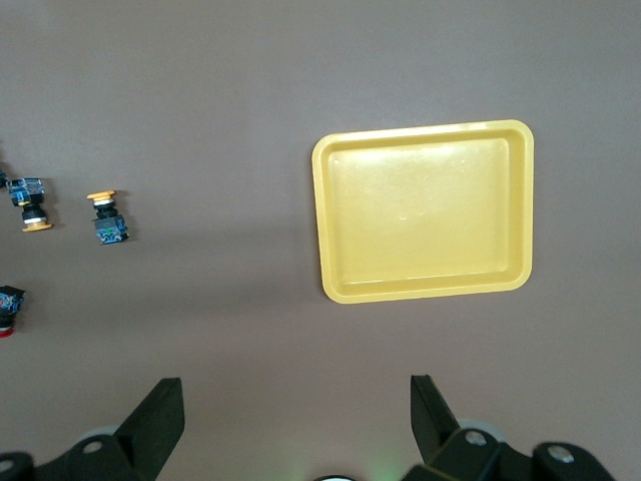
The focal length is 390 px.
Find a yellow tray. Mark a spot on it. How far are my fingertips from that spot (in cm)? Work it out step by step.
Where the fingertips would meet: at (297, 383), depth ≈ 16.4 cm
Yellow tray: at (424, 207), depth ≈ 61.4 cm
Forward = object depth − fingertip depth = 61.4 − 16.4 = 45.0 cm
Right of the fingertips ≈ 17.1 cm
Down from the fingertips ≈ -11.4 cm
Total distance = √(forward² + right² + down²) = √(45.0² + 17.1² + (-11.4)²) = 49.5 cm
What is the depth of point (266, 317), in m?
0.65
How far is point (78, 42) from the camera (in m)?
0.57
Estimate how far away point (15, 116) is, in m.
0.59
